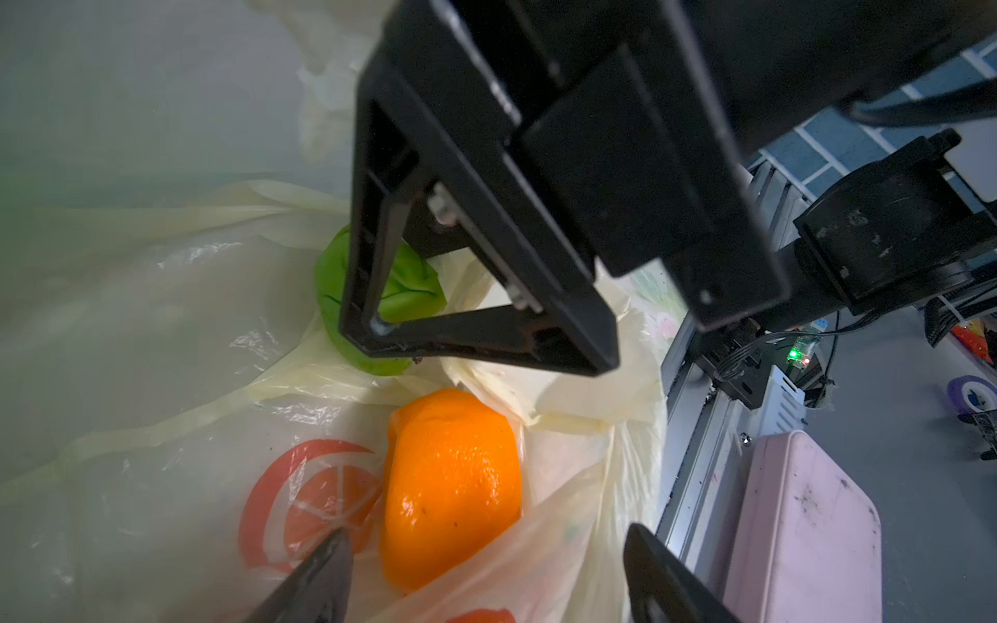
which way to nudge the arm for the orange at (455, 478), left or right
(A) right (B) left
(B)
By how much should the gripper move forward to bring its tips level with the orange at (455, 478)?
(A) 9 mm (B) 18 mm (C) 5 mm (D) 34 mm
(D)
